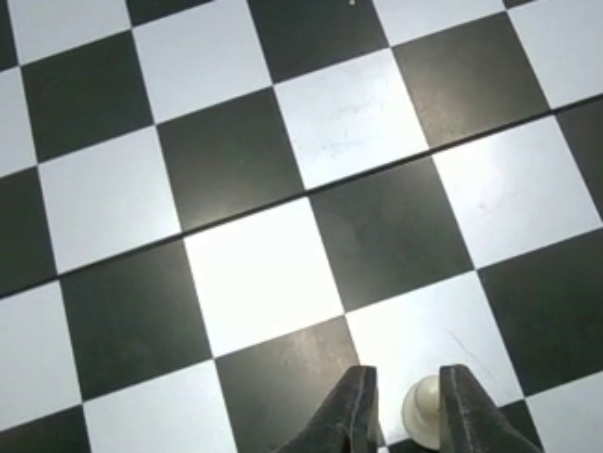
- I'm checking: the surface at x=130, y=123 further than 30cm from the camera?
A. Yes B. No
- B
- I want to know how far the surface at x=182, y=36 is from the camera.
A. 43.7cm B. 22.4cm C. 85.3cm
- B
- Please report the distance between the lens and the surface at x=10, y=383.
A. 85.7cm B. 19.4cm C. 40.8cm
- B
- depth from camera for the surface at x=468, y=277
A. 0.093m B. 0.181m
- B
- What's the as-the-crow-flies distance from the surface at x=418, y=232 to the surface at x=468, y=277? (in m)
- 0.016m
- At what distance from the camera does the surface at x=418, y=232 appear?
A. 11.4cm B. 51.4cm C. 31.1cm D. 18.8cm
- D
